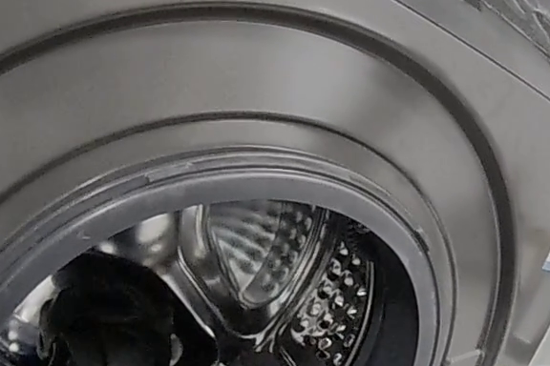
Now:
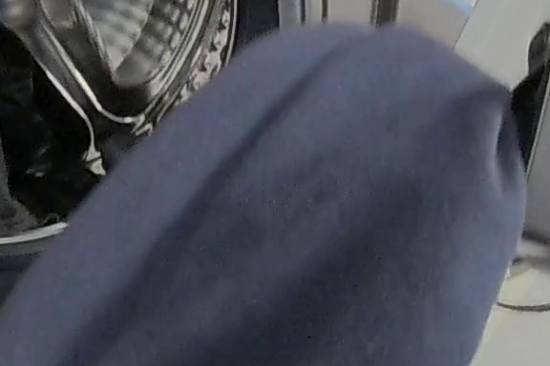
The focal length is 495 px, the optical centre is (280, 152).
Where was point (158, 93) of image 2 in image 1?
[277, 311]
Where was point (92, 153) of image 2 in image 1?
[218, 365]
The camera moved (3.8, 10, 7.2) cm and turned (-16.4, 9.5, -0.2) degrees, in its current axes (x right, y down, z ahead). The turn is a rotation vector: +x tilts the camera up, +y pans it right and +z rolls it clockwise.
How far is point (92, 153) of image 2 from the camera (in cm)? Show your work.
In image 1: (218, 365)
Lens distortion: too large to triangulate
Depth by eye ~ 58.2 cm
